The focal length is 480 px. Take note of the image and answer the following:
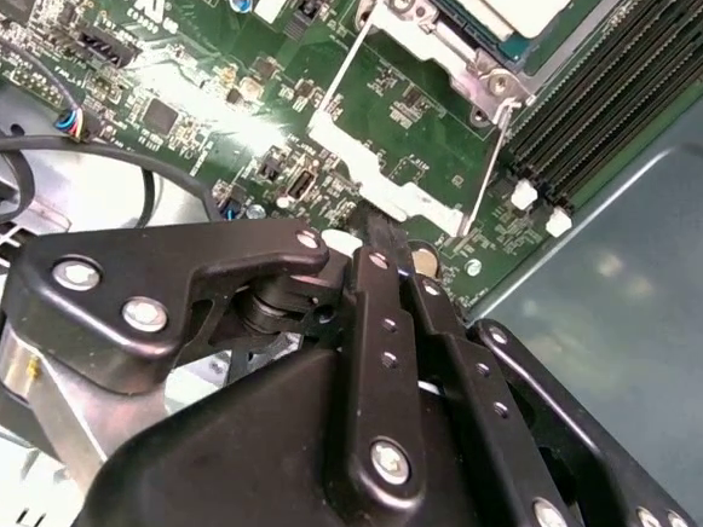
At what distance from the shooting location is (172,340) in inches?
2.70

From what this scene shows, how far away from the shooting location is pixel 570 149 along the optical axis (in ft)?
0.63

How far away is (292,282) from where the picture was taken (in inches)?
4.33

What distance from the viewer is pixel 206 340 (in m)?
0.10

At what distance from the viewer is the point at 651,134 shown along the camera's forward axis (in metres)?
0.19

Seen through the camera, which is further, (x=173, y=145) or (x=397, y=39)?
(x=173, y=145)

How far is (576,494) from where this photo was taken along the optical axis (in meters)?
0.10

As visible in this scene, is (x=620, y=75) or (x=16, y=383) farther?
(x=620, y=75)

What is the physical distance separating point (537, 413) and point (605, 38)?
0.14 metres

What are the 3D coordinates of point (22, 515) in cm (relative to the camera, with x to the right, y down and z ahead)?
(-12.6, 9.7, 17.8)

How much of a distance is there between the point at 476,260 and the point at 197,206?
0.425 feet

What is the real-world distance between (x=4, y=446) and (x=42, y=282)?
13.6 centimetres

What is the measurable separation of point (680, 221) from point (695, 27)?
2.73 inches

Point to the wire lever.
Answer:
(491,167)

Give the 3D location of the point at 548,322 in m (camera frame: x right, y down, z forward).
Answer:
(0.079, 0.023, 0.193)

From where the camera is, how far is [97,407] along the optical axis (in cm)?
6.6

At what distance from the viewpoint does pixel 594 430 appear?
0.333ft
